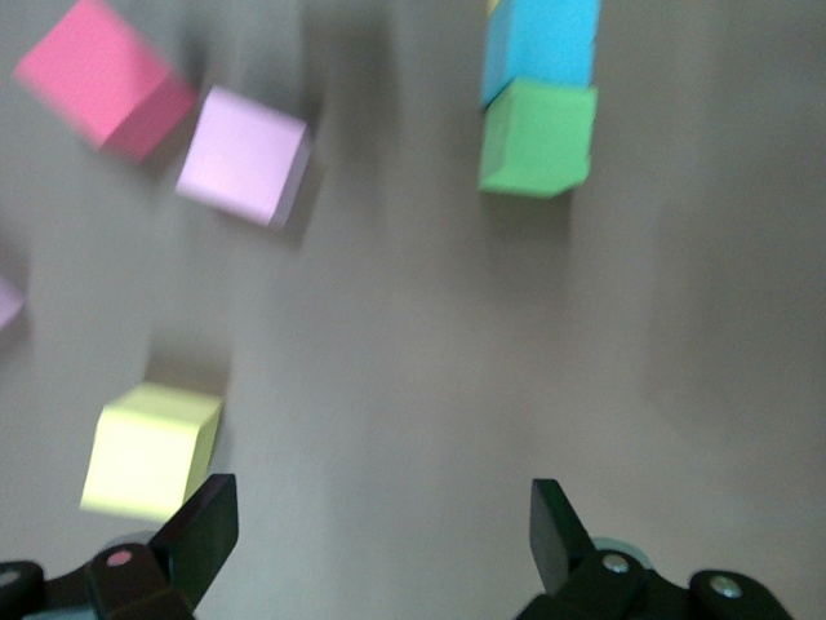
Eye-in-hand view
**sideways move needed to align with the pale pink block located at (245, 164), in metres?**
The left/right displacement of the pale pink block located at (245, 164) relative to the tool tip is 0.095 m left.

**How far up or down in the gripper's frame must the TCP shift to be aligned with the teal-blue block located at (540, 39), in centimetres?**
The gripper's vertical error to the teal-blue block located at (540, 39), expressed in its own frame, is 22.6 cm up.

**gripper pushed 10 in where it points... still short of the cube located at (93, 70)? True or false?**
False.

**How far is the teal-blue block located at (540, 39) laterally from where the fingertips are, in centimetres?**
The arm's lateral step to align the jaws with the teal-blue block located at (540, 39) is 9.0 cm right.

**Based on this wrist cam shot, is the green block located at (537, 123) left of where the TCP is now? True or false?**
False.

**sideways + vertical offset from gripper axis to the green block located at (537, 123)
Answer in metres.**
Aligning the claw with the green block located at (537, 123) in the gripper frame takes 0.089 m right and 0.173 m up.

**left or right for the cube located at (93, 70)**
For alignment with the cube located at (93, 70), the direction of travel is left.

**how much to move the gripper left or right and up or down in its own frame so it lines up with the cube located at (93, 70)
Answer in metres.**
The in-plane displacement from the gripper axis to the cube located at (93, 70) amounts to 0.181 m left and 0.195 m up.

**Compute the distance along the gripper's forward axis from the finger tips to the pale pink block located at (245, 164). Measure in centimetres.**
Looking down the gripper's axis, the fingertips are behind the pale pink block located at (245, 164) by 15.5 cm.

